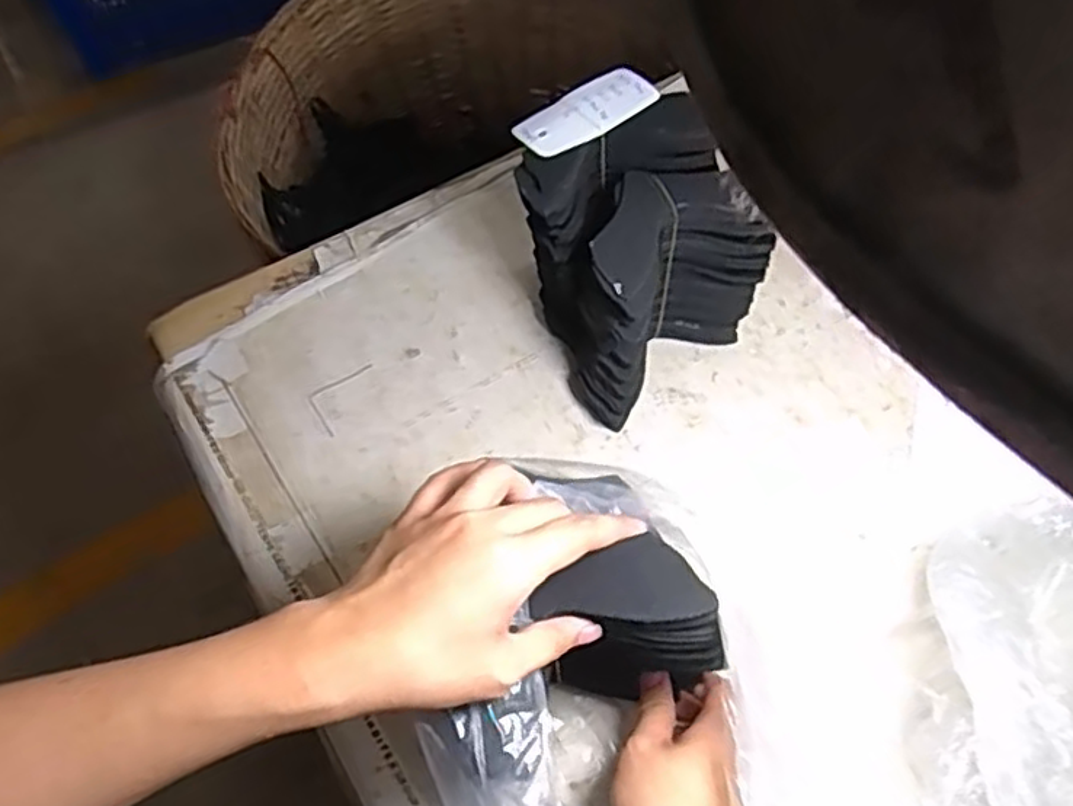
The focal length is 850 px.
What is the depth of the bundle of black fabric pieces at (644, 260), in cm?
64.1
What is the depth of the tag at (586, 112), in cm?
61.1
